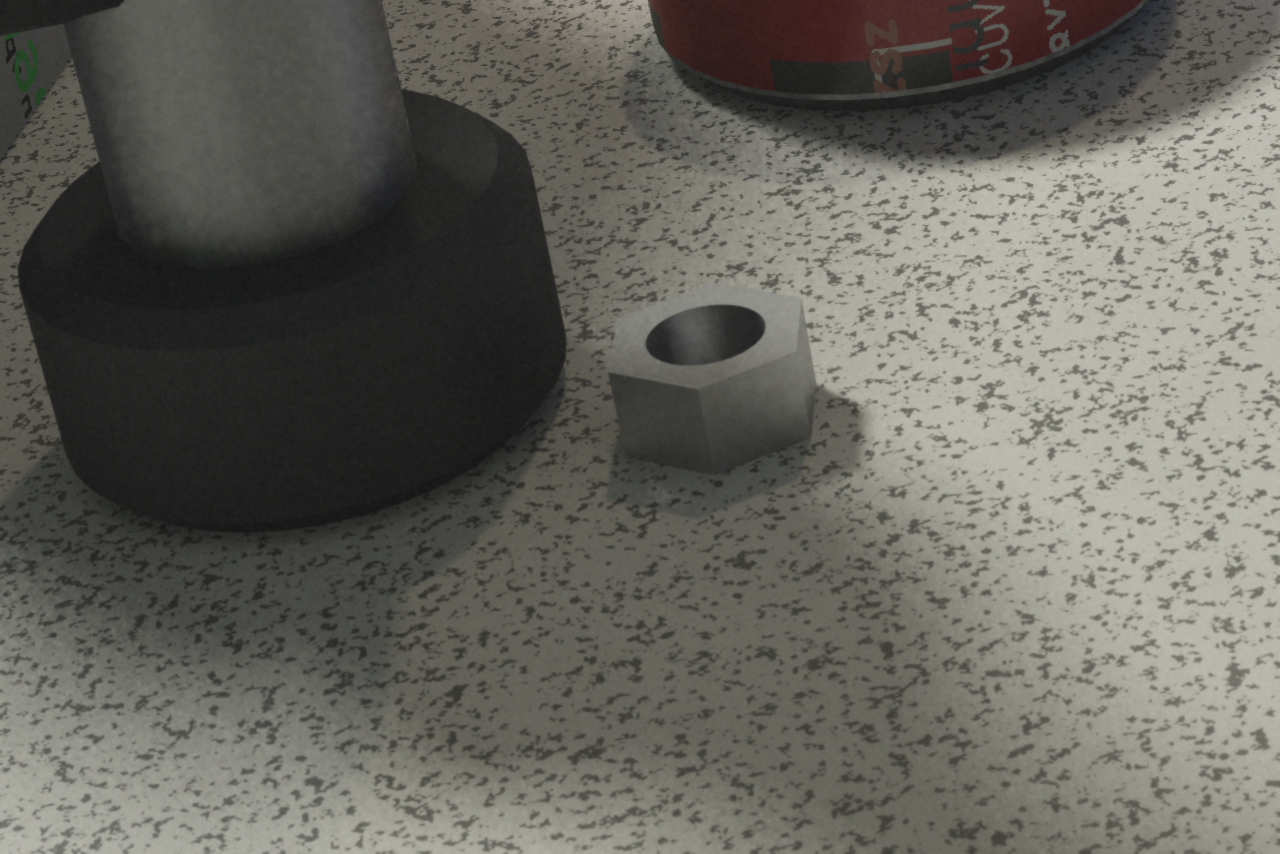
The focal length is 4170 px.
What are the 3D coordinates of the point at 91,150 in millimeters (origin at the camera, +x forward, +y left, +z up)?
(684, 90, 45)

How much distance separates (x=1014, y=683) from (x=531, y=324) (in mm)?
101

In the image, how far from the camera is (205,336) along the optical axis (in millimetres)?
549

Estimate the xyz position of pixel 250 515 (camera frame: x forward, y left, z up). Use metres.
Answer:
(0.561, 0.052, -0.012)

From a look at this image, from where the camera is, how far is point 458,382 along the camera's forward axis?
0.561 meters

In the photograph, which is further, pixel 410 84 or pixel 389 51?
pixel 410 84

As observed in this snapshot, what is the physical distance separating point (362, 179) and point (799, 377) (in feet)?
0.211

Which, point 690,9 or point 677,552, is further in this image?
point 690,9

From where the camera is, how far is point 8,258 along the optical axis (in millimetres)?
655

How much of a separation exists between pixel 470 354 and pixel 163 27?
0.061 meters

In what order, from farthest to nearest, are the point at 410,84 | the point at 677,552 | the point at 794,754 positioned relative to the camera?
the point at 410,84 → the point at 677,552 → the point at 794,754

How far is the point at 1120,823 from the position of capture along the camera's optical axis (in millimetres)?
477

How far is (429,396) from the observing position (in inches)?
21.99

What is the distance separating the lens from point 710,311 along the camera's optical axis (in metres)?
0.573

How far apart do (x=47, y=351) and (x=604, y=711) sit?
0.342ft

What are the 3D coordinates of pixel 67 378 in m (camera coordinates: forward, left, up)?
(0.567, 0.078, 0.007)

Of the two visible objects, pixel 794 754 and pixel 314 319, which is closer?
pixel 794 754

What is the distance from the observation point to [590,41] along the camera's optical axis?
2.256 feet

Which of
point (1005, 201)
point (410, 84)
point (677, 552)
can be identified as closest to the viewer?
point (677, 552)

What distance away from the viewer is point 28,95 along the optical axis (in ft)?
2.291

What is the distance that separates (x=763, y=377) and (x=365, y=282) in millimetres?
54

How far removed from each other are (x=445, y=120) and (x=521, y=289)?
33 mm

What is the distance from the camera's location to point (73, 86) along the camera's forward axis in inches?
27.88
